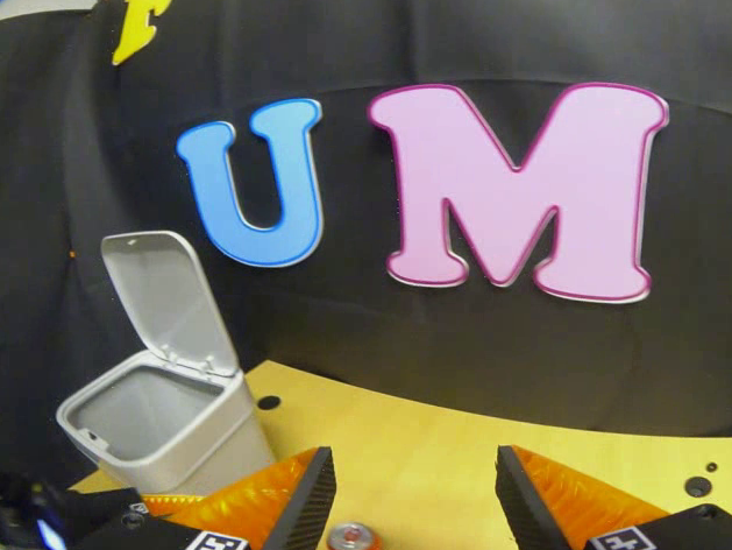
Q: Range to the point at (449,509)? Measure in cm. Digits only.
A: 46.3
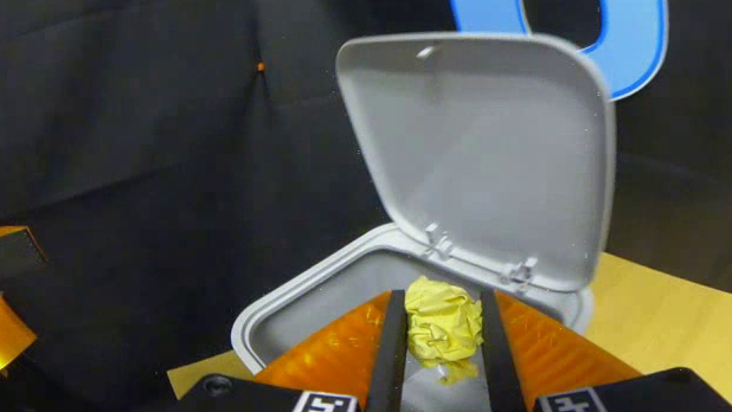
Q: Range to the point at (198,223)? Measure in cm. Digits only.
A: 88.2
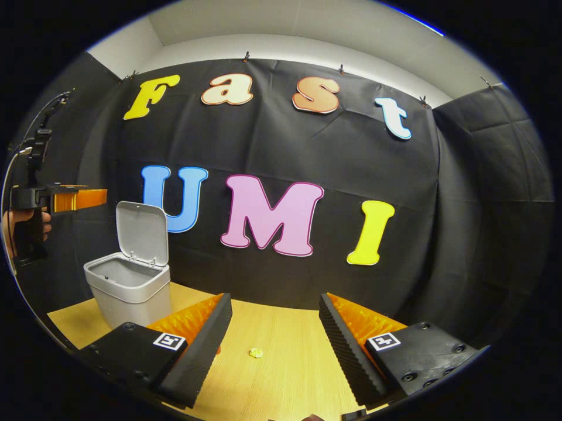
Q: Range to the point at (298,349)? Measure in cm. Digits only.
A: 45.3
